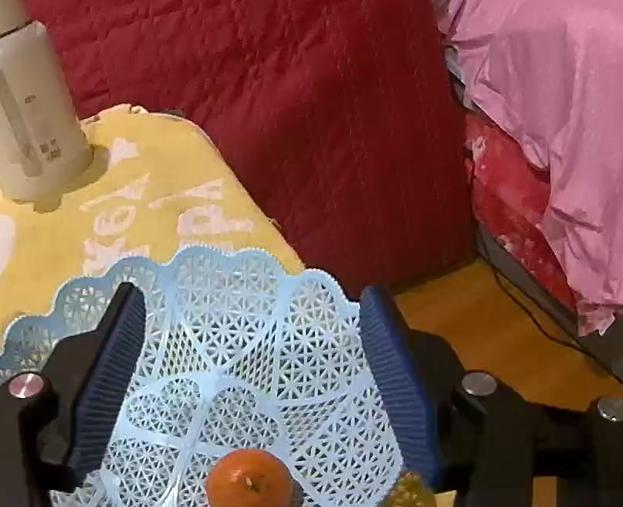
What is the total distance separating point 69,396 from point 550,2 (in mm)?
1176

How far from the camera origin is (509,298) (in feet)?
3.974

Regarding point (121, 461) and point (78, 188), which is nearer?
point (121, 461)

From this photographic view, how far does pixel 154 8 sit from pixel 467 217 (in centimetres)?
97.7

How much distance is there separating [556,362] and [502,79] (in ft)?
2.302

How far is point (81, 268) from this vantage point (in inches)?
14.35

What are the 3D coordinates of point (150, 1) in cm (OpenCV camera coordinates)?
(-33.0, -52.2, 85.0)

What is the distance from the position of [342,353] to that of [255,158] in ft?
2.783

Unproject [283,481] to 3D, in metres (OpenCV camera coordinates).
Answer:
(-0.009, 0.104, 0.198)

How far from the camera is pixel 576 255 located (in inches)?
35.90

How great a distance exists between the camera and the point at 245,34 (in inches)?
36.97

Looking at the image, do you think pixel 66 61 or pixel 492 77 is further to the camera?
pixel 492 77

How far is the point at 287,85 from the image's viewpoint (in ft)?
3.273

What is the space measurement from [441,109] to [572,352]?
2.309 ft

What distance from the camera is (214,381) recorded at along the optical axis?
0.272 m

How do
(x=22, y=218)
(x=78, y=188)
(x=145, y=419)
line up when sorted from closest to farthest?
(x=145, y=419) → (x=22, y=218) → (x=78, y=188)

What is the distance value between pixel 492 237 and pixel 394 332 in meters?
1.223

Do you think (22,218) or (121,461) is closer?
(121,461)

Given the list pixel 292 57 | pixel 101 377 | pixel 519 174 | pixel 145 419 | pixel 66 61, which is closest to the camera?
pixel 101 377

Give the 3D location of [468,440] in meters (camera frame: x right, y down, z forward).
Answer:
(0.028, 0.034, 0.077)

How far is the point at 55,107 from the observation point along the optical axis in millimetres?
439

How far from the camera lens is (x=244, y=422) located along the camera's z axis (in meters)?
0.249

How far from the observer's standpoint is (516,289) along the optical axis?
1208 millimetres
